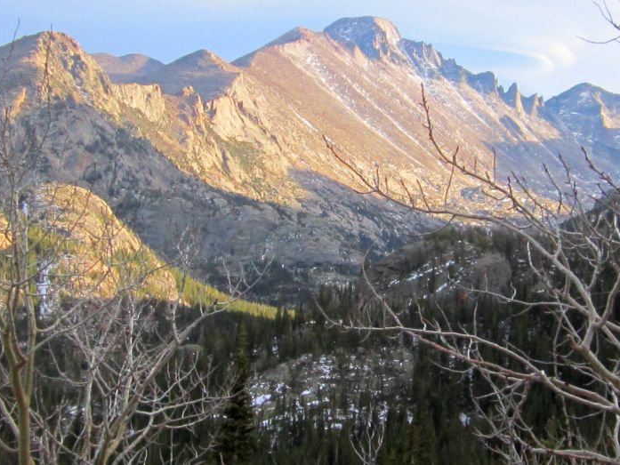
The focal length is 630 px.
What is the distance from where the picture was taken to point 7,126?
5319 millimetres

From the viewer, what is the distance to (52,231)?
19.8 ft

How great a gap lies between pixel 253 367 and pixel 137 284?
64.2 m

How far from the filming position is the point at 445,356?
57.7 m

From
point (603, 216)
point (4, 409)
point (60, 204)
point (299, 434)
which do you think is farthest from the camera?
point (299, 434)

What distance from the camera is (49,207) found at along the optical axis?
6.25 m

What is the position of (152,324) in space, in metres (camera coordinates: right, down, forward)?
(-2.34, 1.37, 9.56)

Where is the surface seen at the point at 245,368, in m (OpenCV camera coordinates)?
(-2.66, 5.69, 26.62)

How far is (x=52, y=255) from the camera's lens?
216 inches

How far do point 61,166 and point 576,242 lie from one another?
477cm

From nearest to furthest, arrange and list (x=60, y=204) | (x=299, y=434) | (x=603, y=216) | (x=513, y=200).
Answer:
(x=513, y=200) → (x=603, y=216) → (x=60, y=204) → (x=299, y=434)

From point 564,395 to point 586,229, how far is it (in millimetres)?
1589

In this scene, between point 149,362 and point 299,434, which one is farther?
point 299,434

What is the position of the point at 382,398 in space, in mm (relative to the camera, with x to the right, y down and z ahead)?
(7159, 16298, 61873)

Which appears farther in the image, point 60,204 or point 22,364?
point 60,204

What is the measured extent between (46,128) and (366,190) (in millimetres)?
3068

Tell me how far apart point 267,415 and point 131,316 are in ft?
177

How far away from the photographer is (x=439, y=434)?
5013 cm

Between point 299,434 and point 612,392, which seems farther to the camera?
point 299,434

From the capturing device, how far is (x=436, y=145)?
12.3 feet

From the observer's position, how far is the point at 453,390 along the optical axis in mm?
58634

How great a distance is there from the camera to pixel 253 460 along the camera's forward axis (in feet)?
140

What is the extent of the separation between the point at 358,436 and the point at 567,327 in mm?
54070
